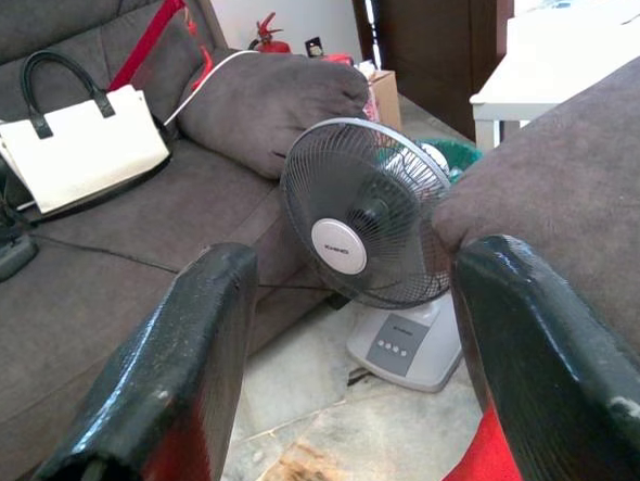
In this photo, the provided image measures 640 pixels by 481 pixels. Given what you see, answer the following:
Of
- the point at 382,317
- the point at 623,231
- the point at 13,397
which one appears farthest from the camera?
the point at 382,317

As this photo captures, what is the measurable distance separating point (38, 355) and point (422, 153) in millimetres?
657

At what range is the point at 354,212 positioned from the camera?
65.8 centimetres

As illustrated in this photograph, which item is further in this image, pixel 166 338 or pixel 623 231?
pixel 623 231

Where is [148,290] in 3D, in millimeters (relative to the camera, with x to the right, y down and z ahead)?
(-292, 85, 750)

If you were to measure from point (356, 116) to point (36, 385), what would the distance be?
70.6 cm

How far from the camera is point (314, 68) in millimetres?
840

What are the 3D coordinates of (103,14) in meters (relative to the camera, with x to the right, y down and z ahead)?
(-0.525, -0.548, 1.059)

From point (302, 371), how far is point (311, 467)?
21.4 centimetres

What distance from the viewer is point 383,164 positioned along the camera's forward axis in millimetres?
611

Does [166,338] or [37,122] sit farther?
[37,122]

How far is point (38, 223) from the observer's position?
2.859 feet

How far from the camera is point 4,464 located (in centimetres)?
69.5

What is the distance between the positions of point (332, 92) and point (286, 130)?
113 millimetres

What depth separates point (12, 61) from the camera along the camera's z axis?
3.289ft

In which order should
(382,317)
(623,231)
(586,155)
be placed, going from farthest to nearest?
1. (382,317)
2. (586,155)
3. (623,231)

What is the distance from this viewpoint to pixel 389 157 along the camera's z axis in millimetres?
608

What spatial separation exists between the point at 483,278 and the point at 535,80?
1171 mm

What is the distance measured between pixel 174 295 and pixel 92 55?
1178mm

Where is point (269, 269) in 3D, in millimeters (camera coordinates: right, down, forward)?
(-97, 56, 846)

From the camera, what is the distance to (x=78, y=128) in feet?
3.008

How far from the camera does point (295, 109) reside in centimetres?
79.9

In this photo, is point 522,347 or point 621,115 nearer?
point 522,347
